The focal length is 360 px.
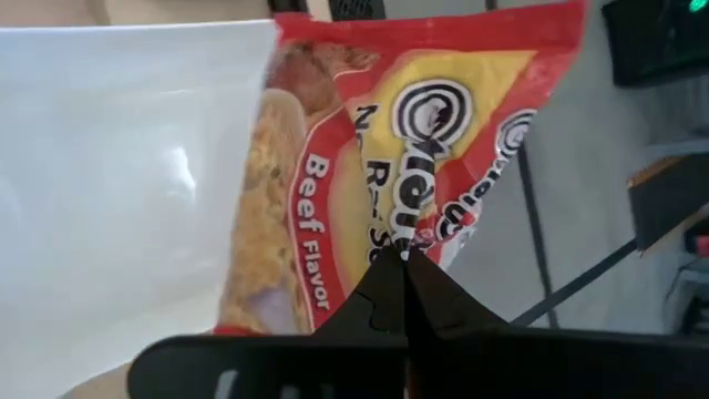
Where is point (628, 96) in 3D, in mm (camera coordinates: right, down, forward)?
(1499, -587, 1987)

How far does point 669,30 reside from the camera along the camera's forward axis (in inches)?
66.37

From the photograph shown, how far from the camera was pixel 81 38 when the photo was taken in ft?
0.472

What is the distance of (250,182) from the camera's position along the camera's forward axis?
14.9 centimetres

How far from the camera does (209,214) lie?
220mm

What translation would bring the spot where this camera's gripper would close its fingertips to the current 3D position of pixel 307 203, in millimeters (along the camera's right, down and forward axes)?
(-30, -18, 22)

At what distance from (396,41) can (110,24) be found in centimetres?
17.7

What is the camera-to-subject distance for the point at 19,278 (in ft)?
0.590

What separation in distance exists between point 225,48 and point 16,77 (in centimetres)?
9.0

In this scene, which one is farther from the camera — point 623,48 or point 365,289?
point 623,48

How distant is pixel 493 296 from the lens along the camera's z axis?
58.13 inches

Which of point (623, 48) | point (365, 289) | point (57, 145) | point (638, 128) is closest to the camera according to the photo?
point (365, 289)

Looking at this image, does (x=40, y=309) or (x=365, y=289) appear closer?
(x=365, y=289)

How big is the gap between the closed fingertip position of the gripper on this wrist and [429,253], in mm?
13

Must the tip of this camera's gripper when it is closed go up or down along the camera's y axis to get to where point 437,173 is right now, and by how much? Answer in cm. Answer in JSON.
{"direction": "up", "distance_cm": 2.8}

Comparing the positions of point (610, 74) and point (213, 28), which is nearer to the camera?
point (213, 28)

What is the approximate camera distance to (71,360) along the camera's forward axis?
193mm

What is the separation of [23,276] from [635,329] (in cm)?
270.3

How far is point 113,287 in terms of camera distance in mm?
198

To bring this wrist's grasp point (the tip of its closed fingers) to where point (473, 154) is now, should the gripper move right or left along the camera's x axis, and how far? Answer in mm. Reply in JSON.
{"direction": "right", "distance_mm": 25}

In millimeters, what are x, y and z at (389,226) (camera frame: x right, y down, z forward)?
(8, 7, 107)

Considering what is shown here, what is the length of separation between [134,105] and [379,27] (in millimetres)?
155

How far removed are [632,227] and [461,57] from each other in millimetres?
2463

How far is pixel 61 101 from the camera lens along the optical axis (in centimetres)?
18.0

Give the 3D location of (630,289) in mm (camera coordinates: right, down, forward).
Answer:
(1557, 510, 2047)

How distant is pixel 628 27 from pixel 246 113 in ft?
7.414

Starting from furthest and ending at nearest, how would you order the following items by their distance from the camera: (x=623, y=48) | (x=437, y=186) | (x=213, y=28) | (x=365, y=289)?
1. (x=623, y=48)
2. (x=213, y=28)
3. (x=437, y=186)
4. (x=365, y=289)
